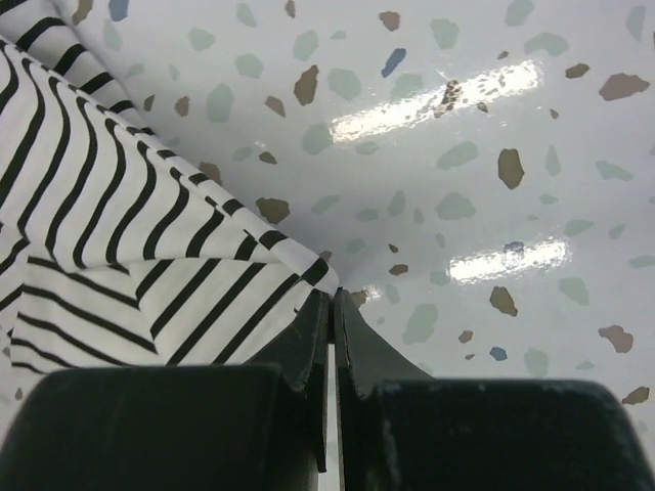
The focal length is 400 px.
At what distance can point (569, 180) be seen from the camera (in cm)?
20.2

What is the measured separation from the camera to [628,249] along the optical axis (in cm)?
20.4

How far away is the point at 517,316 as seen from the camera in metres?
0.220

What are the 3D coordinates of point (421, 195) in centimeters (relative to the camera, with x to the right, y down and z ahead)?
(4.6, -3.0, 21.5)

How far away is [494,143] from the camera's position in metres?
0.204

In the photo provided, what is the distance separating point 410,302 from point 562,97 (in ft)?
0.423

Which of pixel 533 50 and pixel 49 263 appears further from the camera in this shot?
pixel 49 263

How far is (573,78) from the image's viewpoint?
0.633 feet

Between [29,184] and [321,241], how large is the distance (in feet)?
0.542

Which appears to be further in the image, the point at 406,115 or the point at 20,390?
the point at 20,390

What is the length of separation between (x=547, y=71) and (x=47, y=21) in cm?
26.7

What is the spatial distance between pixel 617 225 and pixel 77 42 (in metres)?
0.306

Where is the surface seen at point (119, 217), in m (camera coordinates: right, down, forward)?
(-0.113, -0.018, 0.209)

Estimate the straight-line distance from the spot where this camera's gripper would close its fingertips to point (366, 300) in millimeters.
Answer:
85

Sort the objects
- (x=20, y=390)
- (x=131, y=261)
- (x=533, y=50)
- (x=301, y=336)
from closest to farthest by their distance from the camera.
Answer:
(x=301, y=336) → (x=533, y=50) → (x=131, y=261) → (x=20, y=390)

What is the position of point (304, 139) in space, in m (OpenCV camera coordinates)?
(-0.017, -0.061, 0.219)

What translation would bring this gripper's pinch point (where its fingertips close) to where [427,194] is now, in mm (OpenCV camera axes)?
(50, -48, 65)

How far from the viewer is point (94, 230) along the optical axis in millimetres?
212

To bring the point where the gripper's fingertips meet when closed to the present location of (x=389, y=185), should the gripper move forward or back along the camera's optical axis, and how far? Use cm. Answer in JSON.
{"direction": "forward", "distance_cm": 6.7}

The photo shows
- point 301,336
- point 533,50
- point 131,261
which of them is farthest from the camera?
point 131,261

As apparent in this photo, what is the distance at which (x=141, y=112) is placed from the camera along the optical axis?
0.229 meters

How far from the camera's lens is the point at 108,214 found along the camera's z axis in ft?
0.689

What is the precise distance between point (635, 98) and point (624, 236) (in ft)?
0.220

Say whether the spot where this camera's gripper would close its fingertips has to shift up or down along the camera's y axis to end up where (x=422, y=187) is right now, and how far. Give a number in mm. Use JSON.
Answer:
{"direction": "up", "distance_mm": 52}

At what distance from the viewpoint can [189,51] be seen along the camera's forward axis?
0.716 ft

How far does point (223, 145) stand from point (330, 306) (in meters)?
0.140
